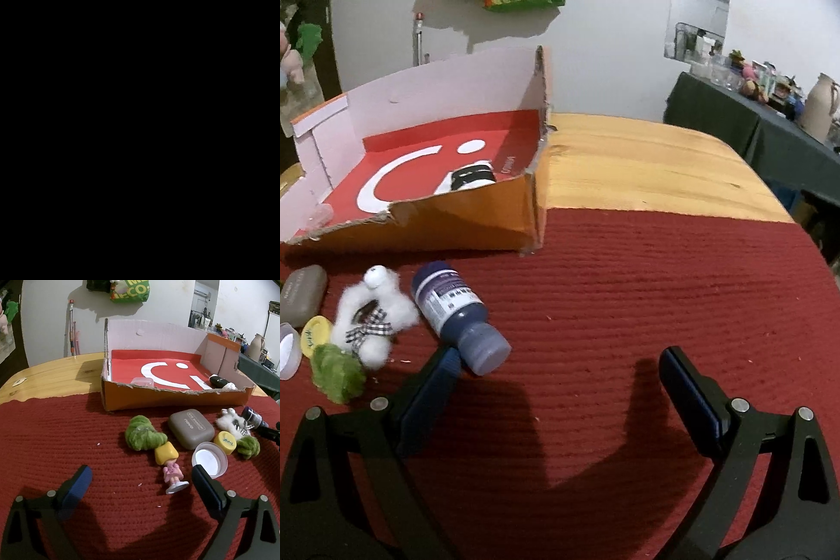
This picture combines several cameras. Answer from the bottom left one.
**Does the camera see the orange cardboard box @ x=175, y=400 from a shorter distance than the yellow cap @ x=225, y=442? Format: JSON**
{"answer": false}

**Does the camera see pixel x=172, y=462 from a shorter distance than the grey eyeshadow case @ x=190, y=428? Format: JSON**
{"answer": true}

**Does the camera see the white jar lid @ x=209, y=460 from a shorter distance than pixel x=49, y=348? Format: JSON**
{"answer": true}

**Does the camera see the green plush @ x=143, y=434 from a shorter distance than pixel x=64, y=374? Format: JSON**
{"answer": true}

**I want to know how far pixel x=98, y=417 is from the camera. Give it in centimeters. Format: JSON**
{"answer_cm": 16.7}

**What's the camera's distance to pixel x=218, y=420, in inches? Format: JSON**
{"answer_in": 6.5}

